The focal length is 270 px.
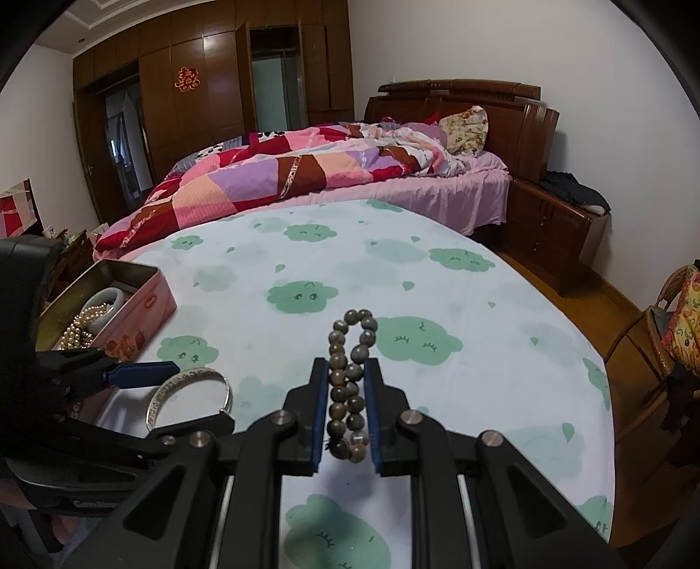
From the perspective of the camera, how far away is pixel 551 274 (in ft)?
3.541

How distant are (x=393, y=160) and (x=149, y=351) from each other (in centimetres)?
115.8

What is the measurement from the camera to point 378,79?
2239 millimetres

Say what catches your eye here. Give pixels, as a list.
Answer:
- brown bead bracelet (348, 381)

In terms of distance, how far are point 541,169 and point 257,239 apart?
5.022 feet

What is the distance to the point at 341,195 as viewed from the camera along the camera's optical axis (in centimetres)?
92.1

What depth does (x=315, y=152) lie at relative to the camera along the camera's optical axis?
3.323 feet

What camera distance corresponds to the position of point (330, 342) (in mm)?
134

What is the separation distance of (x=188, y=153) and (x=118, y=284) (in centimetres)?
313.5

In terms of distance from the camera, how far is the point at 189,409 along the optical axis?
0.505ft

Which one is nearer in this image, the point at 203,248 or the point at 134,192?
the point at 203,248

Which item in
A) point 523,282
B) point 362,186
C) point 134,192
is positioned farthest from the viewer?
point 134,192

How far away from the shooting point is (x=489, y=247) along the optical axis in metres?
1.386

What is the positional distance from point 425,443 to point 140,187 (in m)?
5.192

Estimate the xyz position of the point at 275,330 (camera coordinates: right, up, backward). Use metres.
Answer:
(-0.053, -0.025, -0.210)

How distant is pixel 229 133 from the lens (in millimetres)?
2524

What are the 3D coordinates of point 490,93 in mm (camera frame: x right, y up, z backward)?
(958, 1323, -1145)

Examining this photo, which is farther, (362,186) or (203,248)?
(362,186)
